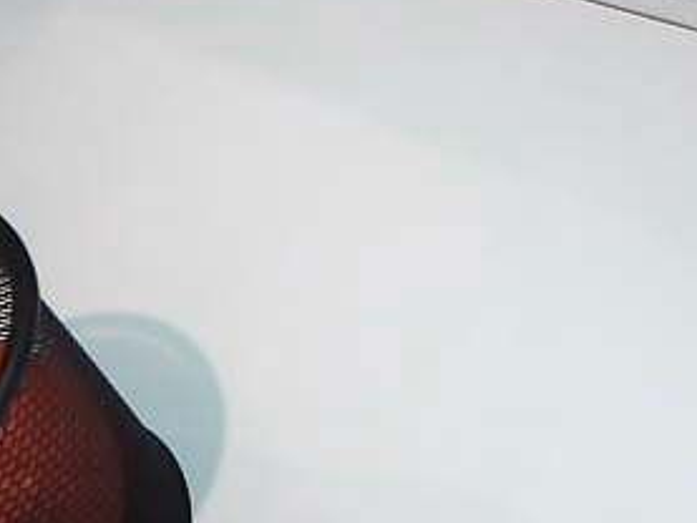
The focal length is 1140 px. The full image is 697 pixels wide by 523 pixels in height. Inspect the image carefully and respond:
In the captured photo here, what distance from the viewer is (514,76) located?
0.365 m

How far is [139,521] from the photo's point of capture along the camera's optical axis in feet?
0.925

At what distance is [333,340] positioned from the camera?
32.2cm

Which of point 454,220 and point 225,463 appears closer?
point 225,463

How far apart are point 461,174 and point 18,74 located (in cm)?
18.8

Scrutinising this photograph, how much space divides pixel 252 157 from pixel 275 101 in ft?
0.080

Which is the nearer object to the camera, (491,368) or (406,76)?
(491,368)

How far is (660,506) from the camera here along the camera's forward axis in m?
0.269

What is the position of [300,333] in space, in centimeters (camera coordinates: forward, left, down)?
(32.7, 1.4, 2.1)

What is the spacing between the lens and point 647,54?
1.167 ft

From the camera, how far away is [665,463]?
275 millimetres

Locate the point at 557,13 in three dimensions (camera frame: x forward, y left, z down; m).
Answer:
(0.377, -0.067, -0.079)

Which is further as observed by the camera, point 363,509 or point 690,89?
point 690,89

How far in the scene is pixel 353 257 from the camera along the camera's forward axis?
0.338 m

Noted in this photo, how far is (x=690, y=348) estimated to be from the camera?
0.292m

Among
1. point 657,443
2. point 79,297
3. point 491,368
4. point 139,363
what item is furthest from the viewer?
point 79,297

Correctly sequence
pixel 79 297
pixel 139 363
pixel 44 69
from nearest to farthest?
pixel 139 363, pixel 79 297, pixel 44 69

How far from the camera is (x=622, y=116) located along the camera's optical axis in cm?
34.3

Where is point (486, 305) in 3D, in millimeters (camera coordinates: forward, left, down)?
(316, -38, 12)

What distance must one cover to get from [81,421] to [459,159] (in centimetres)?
15.1

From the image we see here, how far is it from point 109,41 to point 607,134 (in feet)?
0.639

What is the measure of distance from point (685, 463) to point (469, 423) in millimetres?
53

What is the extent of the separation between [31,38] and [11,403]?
264 mm
